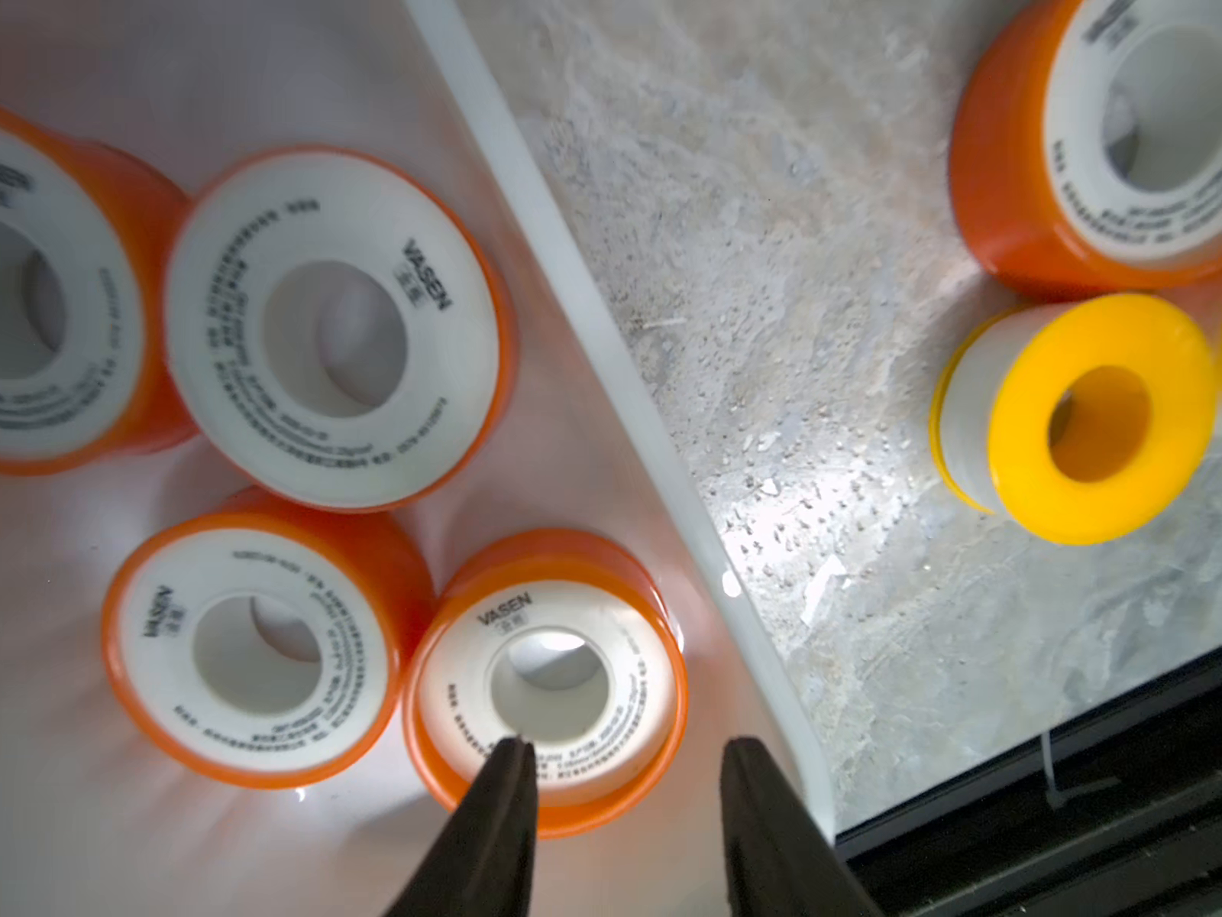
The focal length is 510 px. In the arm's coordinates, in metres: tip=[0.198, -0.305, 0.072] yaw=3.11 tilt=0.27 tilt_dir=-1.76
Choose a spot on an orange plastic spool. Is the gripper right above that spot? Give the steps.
Orange plastic spool: pixel (44, 390)
Spot straight below the gripper: (624, 645)
Offset right in the image ~ -0.127 m
Offset up in the image ~ 0.061 m
Image right, in the arm's axes = (cos(yaw), sin(yaw)) = (cos(3.11), sin(3.11)) = (-1.000, 0.032)
Image up, in the arm's axes = (-sin(yaw), cos(yaw)) = (-0.032, -1.000)
Move = offset right * image right + offset up * image up = -0.127 * (-1.000, 0.032) + 0.061 * (-0.032, -1.000) = (0.125, -0.065) m
Goal = tip + move = (0.198, -0.305) + (0.125, -0.065) = (0.323, -0.370) m
Length of the move = sqrt(0.125**2 + (-0.065)**2) = 0.141 m
Lined up (within 0.02 m)? 0.141 >= 0.02, so no
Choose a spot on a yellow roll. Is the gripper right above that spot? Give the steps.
Yellow roll: pixel (1073, 399)
Spot straight below the gripper: (624, 645)
Offset right in the image ~ 0.121 m
Offset up in the image ~ 0.057 m
Image right, in the arm's axes = (cos(yaw), sin(yaw)) = (cos(3.11), sin(3.11)) = (-1.000, 0.032)
Image up, in the arm's axes = (-sin(yaw), cos(yaw)) = (-0.032, -1.000)
Move = offset right * image right + offset up * image up = 0.121 * (-1.000, 0.032) + 0.057 * (-0.032, -1.000) = (-0.123, -0.053) m
Goal = tip + move = (0.198, -0.305) + (-0.123, -0.053) = (0.075, -0.358) m
Length of the move = sqrt((-0.123)**2 + (-0.053)**2) = 0.134 m
Lined up (within 0.02 m)? 0.134 >= 0.02, so no
